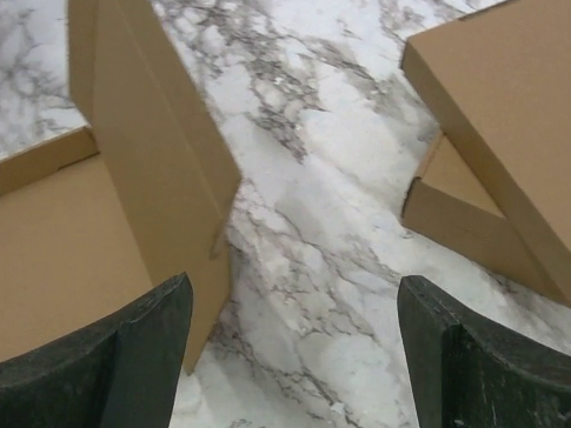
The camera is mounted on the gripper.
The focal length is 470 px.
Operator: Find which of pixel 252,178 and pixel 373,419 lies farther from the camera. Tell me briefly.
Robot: It's pixel 252,178.
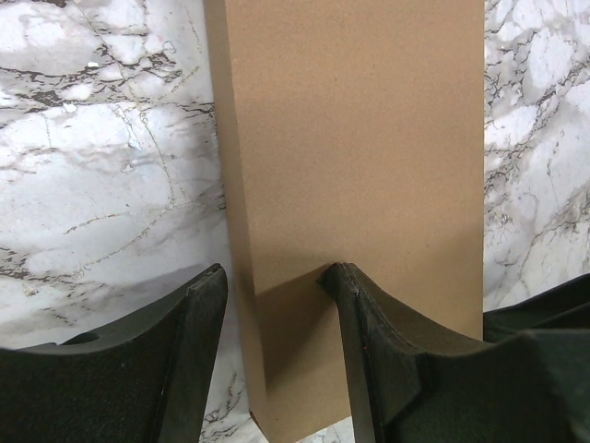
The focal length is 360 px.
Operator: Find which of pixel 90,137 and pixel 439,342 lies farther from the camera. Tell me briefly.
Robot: It's pixel 90,137.
